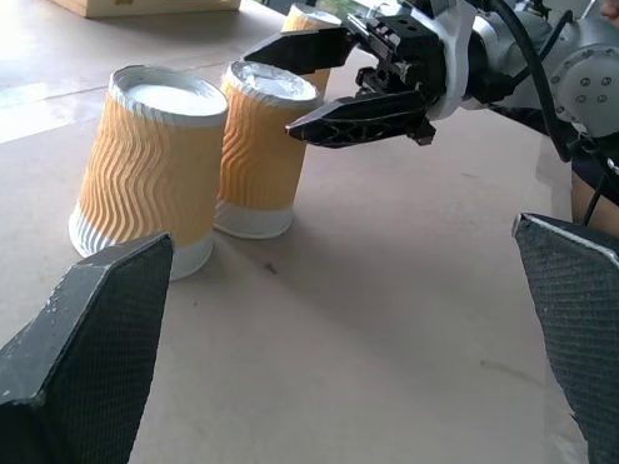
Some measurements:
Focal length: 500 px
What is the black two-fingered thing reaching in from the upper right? Another robot arm's gripper
Which has the larger distance to the camera, the spot at column 298, row 211 or the cups near column 151, row 173? spot at column 298, row 211
camera distance: the spot at column 565, row 267 less than the spot at column 233, row 415? Yes.
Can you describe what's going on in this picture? Several upside-down paper cups with tan, wavy-ridged sides stand on a plain, light-coloured surface. Another robot arm with a black gripper reaches in from the upper right beside them, while the dark fingers of the camera's own gripper show at the lower left and right. Part of a cardboard-coloured box is visible at the top left.
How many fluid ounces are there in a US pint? There are 16 US fluid ounces in a US pint.
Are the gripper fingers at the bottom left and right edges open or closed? Open, spread wide apart
